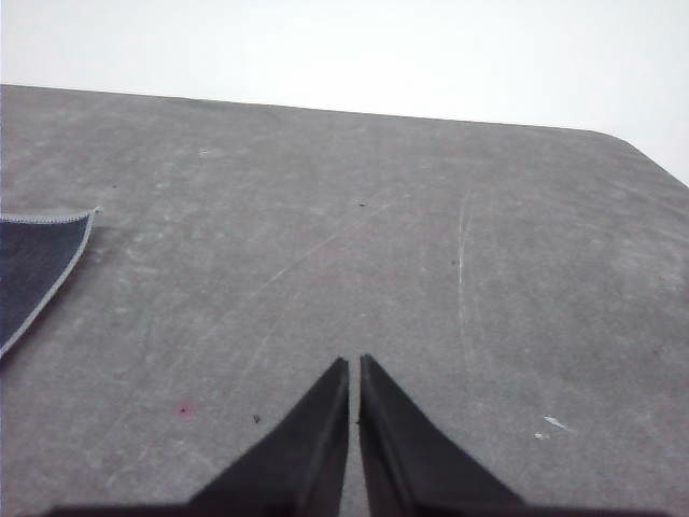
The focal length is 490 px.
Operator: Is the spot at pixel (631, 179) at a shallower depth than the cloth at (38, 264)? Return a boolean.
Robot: false
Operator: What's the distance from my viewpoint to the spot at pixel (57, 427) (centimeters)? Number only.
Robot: 23
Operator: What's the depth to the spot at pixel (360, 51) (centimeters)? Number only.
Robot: 65
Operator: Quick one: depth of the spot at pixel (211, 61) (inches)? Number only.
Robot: 26
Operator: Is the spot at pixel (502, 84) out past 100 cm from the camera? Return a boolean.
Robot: false
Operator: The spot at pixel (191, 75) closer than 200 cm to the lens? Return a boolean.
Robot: true
